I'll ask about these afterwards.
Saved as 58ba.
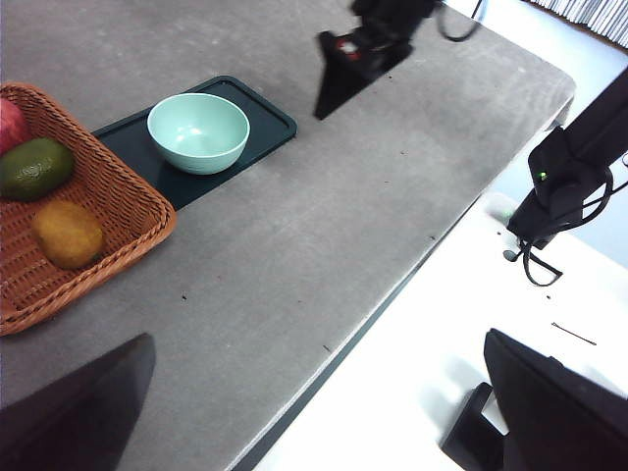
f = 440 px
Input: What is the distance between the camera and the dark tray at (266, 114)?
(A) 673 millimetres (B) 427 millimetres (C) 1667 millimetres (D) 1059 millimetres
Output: (A)
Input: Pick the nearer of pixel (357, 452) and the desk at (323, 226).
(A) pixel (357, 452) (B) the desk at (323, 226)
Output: (A)
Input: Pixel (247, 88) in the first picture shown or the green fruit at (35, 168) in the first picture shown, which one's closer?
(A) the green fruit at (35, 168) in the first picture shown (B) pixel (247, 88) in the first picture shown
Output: (A)
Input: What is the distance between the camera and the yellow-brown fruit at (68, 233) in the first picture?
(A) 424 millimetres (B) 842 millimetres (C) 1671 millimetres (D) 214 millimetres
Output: (A)
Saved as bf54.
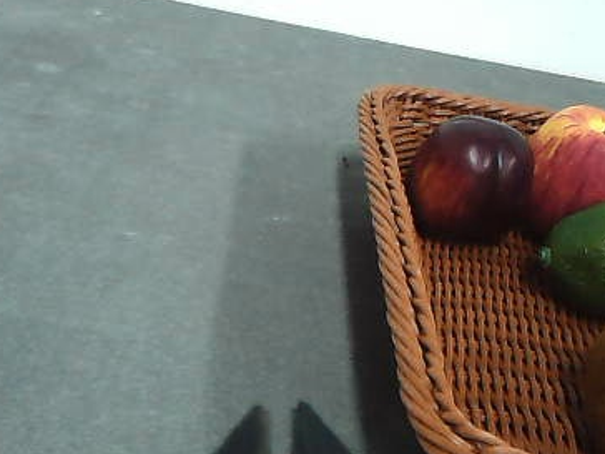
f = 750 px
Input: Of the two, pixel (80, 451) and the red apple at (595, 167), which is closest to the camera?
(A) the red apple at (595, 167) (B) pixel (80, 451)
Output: (B)
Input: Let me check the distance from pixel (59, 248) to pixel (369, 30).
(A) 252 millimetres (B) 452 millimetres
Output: (B)
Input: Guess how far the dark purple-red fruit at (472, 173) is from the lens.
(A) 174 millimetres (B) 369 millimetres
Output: (B)
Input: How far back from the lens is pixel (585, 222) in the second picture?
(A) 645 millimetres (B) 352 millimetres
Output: (B)
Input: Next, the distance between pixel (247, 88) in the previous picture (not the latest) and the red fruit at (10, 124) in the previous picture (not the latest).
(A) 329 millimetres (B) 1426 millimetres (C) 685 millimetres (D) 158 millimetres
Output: (A)
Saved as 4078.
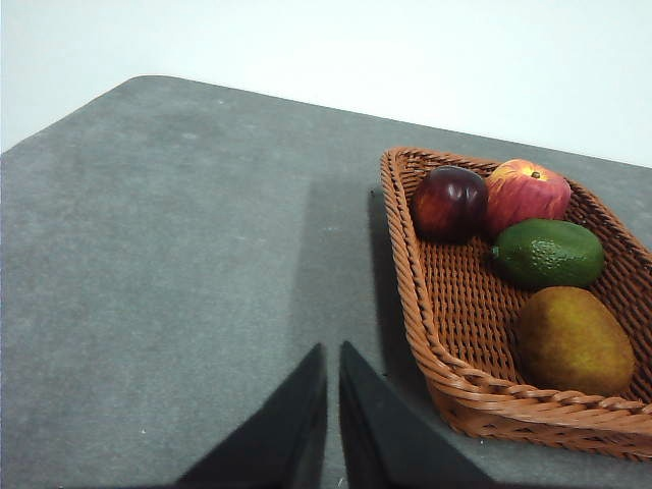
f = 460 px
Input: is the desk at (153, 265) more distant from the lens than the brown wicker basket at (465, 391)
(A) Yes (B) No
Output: (A)
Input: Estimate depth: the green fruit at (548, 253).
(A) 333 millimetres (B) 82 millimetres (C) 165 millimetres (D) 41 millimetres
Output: (A)
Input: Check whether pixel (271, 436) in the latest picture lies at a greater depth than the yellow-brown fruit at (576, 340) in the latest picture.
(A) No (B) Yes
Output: (A)
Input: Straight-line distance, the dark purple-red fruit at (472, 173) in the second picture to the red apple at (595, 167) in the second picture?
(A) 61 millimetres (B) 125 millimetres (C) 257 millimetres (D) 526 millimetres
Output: (A)
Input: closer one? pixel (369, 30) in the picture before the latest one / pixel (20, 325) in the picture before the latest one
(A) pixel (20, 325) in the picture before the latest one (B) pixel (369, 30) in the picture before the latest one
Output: (A)
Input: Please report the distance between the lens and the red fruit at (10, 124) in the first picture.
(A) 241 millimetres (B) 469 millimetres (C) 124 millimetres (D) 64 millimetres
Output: (B)
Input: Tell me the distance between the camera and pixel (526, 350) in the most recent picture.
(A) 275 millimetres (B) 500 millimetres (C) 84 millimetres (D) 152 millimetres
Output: (A)
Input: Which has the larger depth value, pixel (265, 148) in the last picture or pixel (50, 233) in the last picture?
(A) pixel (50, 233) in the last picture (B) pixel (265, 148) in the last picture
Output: (B)
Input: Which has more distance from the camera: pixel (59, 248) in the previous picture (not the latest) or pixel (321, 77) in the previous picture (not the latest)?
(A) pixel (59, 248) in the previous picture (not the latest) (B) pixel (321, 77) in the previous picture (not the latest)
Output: (B)
